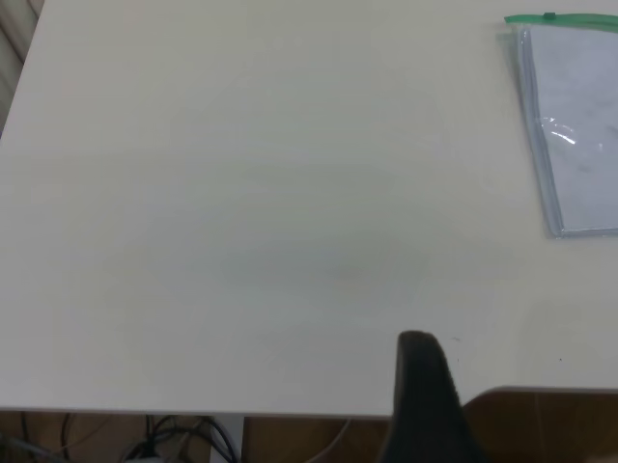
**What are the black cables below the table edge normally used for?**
They are normally used to carry power or data between devices.

**The bag at pixel (579,126) — depth, in m?**
0.555

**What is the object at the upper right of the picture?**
It is a clear plastic pouch with a green zip closure along its top.

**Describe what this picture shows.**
A mostly bare white tabletop is seen from above, with a clear zip pouch on its right side, a dark gripper finger at the bottom edge, and some cables below the table.

**Please report the distance between the lens and the point at (402,125). Measure in m.**
0.564

